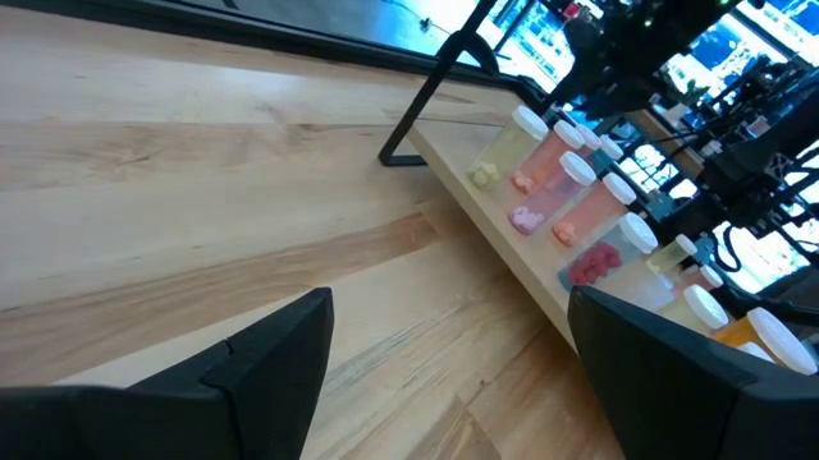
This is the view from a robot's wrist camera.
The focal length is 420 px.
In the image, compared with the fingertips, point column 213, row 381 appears lower.
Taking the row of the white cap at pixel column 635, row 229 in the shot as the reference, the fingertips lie below it.
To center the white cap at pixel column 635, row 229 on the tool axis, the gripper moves 12.5 cm to the right and 2.8 cm down.
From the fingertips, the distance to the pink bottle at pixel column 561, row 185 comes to 19.6 cm.
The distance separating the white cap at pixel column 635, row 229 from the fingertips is 19.1 cm.
